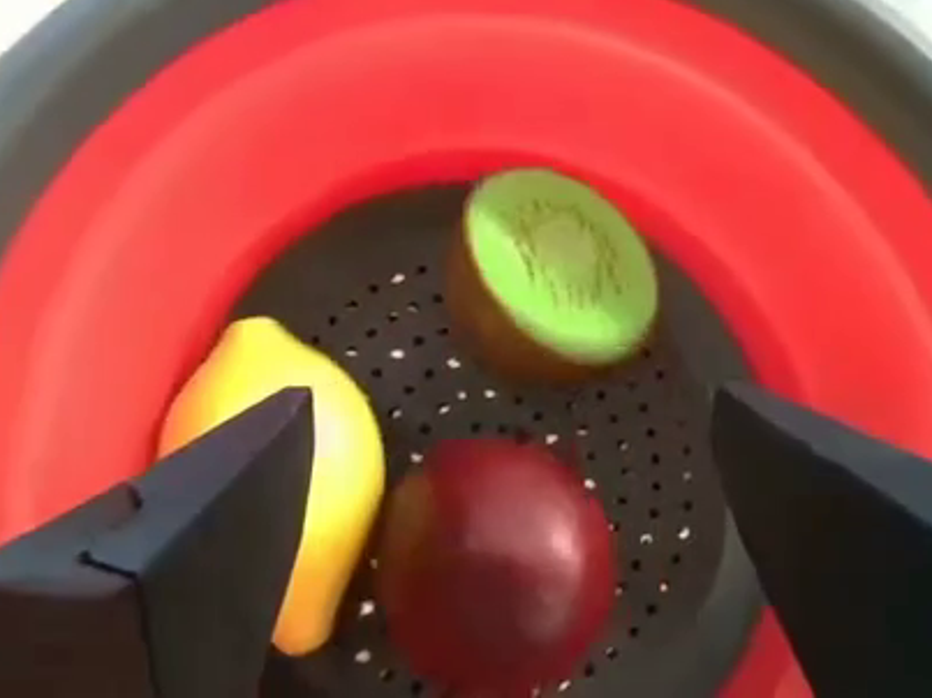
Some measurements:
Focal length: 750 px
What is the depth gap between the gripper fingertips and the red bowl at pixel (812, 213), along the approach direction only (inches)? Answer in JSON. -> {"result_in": 2.4}
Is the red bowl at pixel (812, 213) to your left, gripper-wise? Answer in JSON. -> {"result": false}
